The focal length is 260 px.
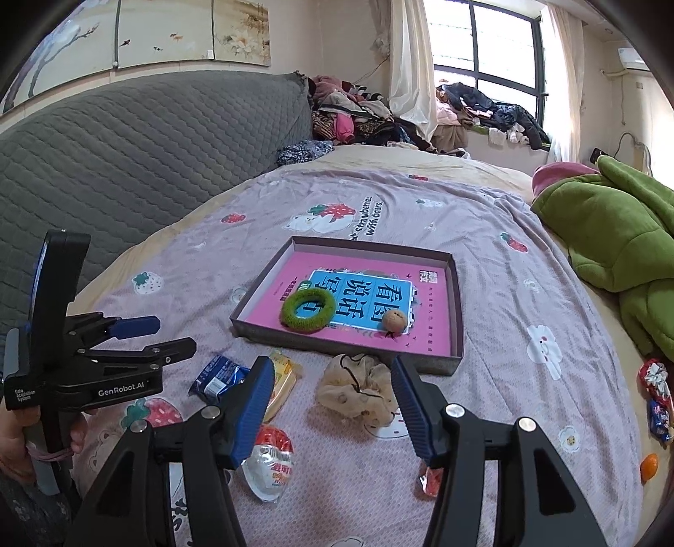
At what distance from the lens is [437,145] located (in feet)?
6.83

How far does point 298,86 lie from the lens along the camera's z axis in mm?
1348

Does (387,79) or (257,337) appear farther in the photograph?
(387,79)

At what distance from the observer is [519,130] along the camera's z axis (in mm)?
1734

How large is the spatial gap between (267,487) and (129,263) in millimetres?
632

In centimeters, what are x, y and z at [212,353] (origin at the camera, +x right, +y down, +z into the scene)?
(-16.1, 7.8, 31.1)

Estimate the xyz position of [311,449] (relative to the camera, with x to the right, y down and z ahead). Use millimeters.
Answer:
(-22, 150, 218)

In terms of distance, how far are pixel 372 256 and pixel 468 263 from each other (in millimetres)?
188

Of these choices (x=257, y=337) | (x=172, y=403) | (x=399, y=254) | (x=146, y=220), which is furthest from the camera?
(x=146, y=220)

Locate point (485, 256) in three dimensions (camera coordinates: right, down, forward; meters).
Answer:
(0.308, -0.077, 0.459)

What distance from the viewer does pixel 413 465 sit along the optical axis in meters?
0.20

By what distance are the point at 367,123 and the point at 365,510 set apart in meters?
2.08

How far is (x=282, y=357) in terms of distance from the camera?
283mm

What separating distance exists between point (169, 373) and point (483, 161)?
9.686 feet

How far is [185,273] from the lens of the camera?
46.3 cm

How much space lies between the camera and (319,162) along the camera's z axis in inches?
45.86

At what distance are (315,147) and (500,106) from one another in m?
2.33

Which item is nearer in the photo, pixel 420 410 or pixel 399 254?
pixel 420 410

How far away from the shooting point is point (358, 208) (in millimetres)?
636

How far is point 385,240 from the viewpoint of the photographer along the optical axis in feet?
1.72

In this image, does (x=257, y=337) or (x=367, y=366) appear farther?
(x=257, y=337)

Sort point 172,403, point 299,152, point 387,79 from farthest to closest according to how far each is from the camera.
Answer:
point 387,79
point 299,152
point 172,403

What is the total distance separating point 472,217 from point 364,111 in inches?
62.69
